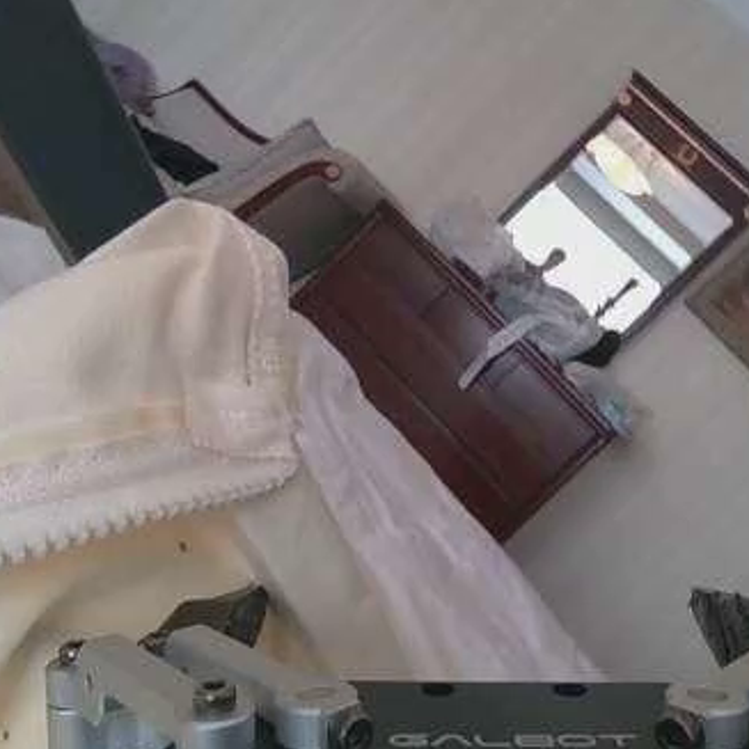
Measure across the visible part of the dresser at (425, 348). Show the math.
True size ≈ 114.0 cm
Opposite edges: (337, 256), (560, 487)
Size in pixels = √((560 - 337)² + (487 - 256)²) = 321 px
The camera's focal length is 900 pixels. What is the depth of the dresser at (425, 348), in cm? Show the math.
Distance = focal length · true size / size in pixels = 900 · 114.0 / 321 = 319.6 cm
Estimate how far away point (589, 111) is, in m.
3.569
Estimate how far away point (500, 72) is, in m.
3.657
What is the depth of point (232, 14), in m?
3.935
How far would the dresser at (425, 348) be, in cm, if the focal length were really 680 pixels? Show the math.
Distance = focal length · true size / size in pixels = 680 · 114.0 / 321 = 241.5 cm
